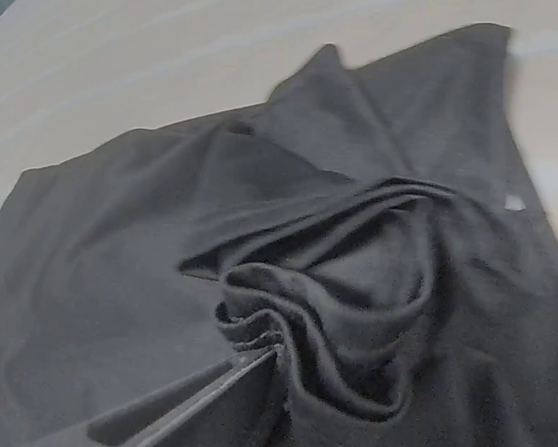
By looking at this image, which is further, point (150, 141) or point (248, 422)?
point (150, 141)

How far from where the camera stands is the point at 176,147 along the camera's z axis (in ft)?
0.59

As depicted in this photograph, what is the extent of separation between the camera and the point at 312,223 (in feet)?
0.41

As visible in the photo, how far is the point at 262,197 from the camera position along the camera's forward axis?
5.91 inches

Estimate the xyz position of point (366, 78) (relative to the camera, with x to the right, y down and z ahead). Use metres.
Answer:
(0.037, -0.066, 0.159)

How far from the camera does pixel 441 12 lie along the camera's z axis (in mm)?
177

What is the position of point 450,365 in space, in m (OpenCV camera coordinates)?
(0.047, 0.044, 0.099)

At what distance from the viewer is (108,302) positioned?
0.17 m

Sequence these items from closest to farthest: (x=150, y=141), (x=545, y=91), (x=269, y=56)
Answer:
1. (x=545, y=91)
2. (x=150, y=141)
3. (x=269, y=56)

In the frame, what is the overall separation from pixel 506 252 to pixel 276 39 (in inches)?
7.47

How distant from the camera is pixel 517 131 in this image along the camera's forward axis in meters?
0.13

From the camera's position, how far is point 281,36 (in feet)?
0.73

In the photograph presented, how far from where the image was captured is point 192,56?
254 millimetres

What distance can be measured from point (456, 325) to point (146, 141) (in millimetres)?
165

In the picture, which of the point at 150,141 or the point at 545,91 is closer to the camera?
the point at 545,91

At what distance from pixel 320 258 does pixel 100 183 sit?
12.3 centimetres

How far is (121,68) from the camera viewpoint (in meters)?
0.29

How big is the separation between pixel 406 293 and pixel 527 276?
42 millimetres

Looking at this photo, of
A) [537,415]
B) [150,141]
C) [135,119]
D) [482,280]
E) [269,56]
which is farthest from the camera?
[135,119]

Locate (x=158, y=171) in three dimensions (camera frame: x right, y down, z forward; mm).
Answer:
(-55, -22, 175)

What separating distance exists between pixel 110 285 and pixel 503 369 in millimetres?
157

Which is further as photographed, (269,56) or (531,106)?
(269,56)

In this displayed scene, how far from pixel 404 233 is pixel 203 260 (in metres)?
0.07
